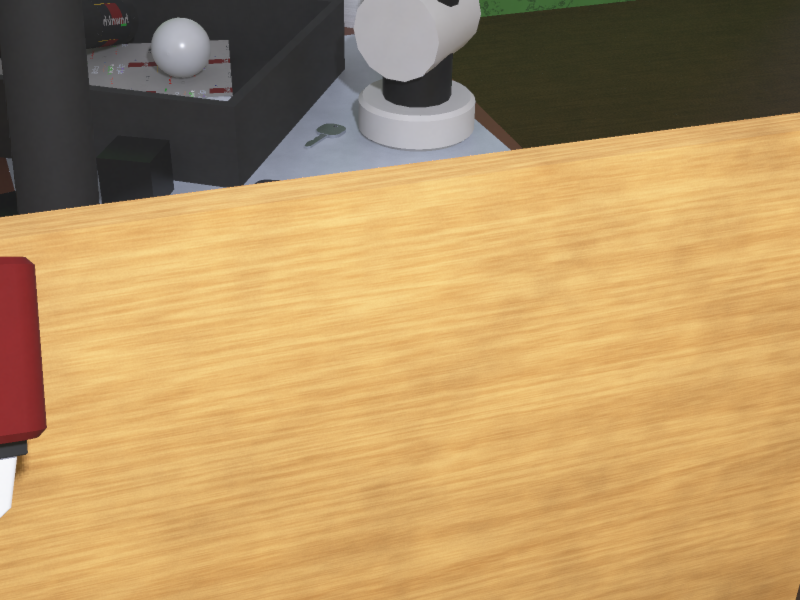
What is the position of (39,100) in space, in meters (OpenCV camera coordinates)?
(-0.195, -0.108, 0.626)

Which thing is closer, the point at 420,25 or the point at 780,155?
the point at 780,155

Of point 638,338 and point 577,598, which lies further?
point 577,598

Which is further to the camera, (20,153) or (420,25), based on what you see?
(420,25)

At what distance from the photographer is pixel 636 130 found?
9.920 ft

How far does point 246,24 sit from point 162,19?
3.82 inches

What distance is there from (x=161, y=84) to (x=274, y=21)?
0.17 metres

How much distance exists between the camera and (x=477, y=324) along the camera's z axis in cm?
57.1

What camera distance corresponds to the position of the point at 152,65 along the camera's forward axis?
1.16m

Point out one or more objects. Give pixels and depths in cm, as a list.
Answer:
- key (326, 133): 108.3 cm

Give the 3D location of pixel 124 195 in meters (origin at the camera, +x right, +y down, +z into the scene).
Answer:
(-0.225, -0.085, 0.946)

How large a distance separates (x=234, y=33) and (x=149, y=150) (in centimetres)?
33.5

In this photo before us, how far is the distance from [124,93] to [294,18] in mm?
294

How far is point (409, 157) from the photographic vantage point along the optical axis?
1.05 metres

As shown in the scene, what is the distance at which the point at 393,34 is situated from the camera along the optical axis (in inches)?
39.86

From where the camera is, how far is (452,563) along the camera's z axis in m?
0.65

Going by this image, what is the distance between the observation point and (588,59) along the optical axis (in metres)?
3.47

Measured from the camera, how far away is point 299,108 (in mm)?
1110
